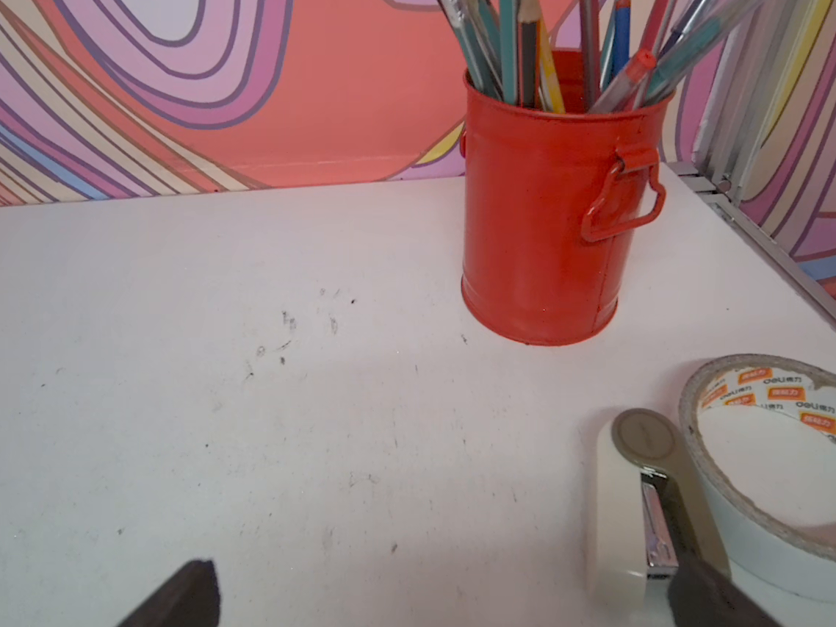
**Question:** Is the whitish tape roll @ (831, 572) within a radius of 21 cm around the gripper fingertips? Return JSON.
**Answer:** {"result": true}

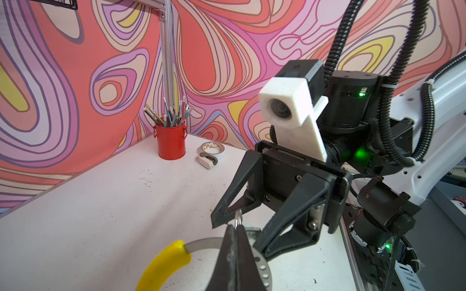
**Question:** Is the yellow sleeve within a radius of 8 cm around the gripper fingertips? Return JSON.
**Answer:** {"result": true}

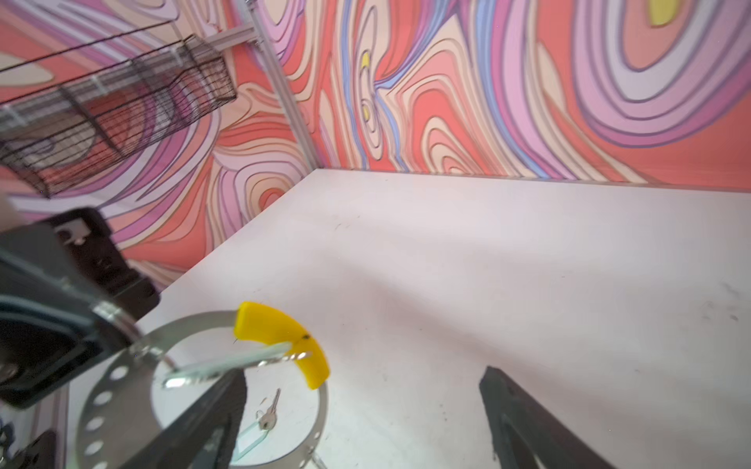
**Question:** Is the glossy yellow plastic sleeve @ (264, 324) within a radius of 4 cm around the gripper fingertips? Return JSON.
**Answer:** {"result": false}

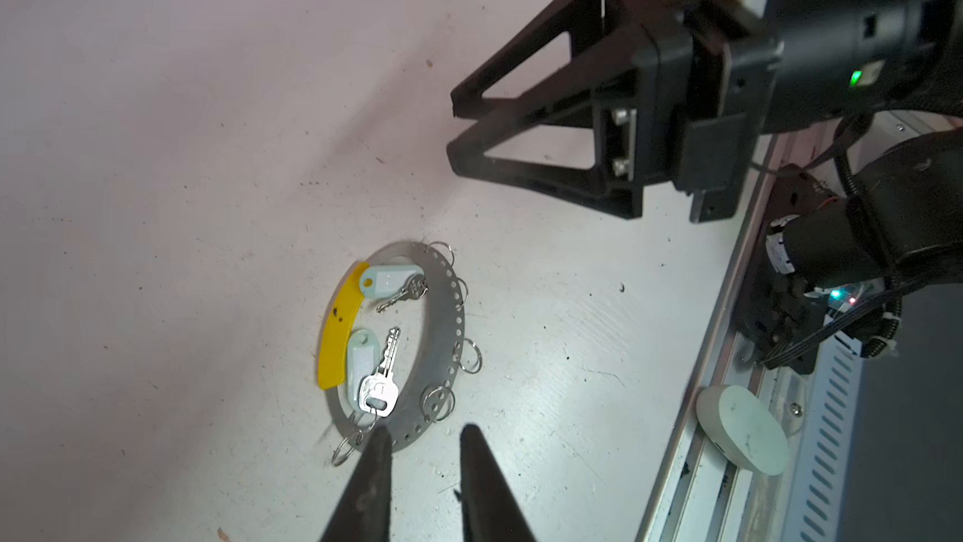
**Question:** Is the pale-tagged silver key @ (380, 391) within a radius of 7.5 cm around the gripper fingertips? Return JSON.
**Answer:** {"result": false}

